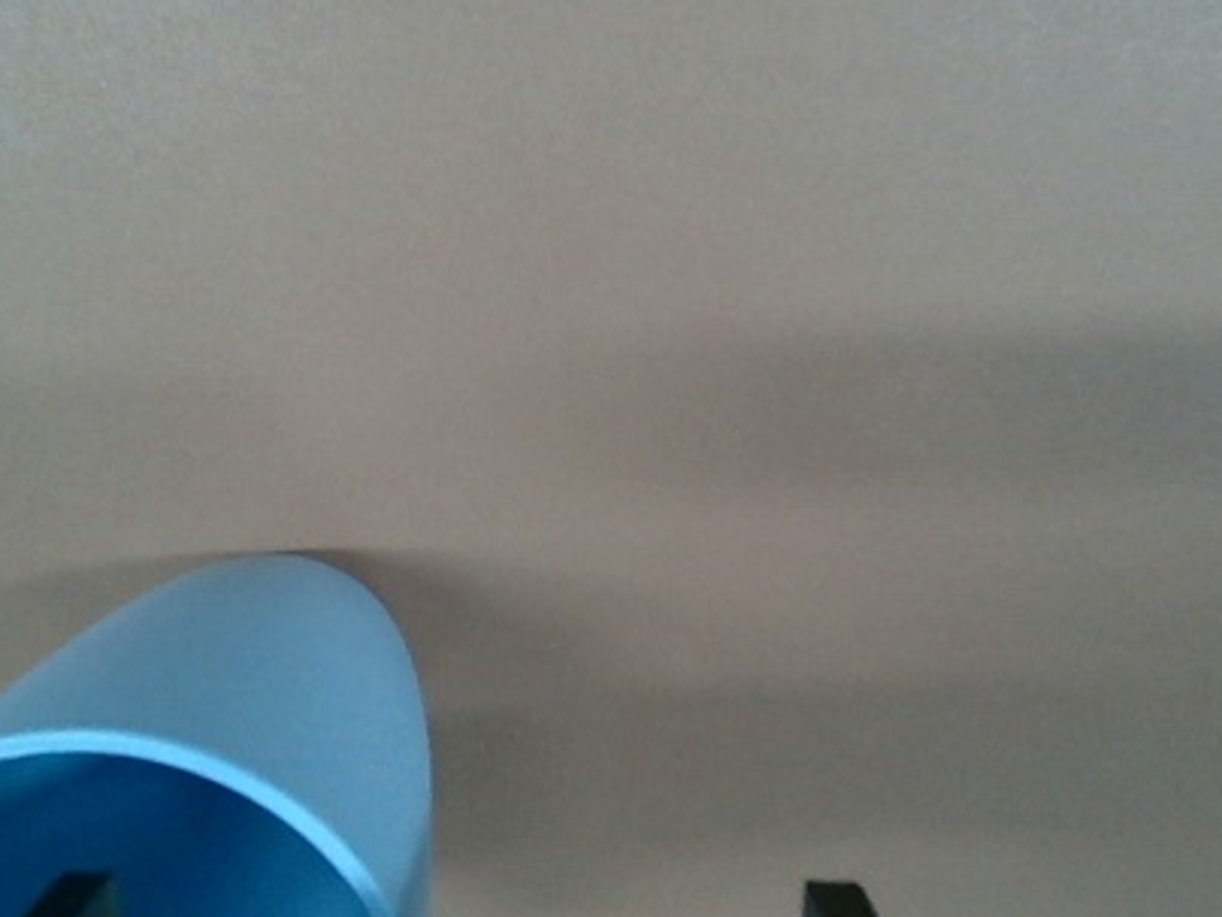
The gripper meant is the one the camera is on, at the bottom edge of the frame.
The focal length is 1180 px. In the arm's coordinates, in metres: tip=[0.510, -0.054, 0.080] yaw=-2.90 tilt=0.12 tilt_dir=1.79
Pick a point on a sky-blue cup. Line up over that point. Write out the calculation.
Sky-blue cup: pixel (216, 749)
Spot straight below the gripper: (494, 671)
Error right in the image ~ -0.029 m
Error up in the image ~ 0.033 m (measured parallel to the ground, though from here the point appears below the landing spot)
Image right, in the arm's axes = (cos(yaw), sin(yaw)) = (cos(-2.90), sin(-2.90)) = (-0.971, -0.239)
Image up, in the arm's axes = (-sin(yaw), cos(yaw)) = (0.239, -0.971)
Move = error right * image right + error up * image up = -0.029 * (-0.971, -0.239) + 0.033 * (0.239, -0.971) = (0.036, -0.025) m
Goal = tip + move = (0.510, -0.054) + (0.036, -0.025) = (0.546, -0.079) m
Distance to move = sqrt(0.036**2 + (-0.025)**2) = 0.044 m
Lined up before moving (within 0.02 m)? 0.044 >= 0.02, so no
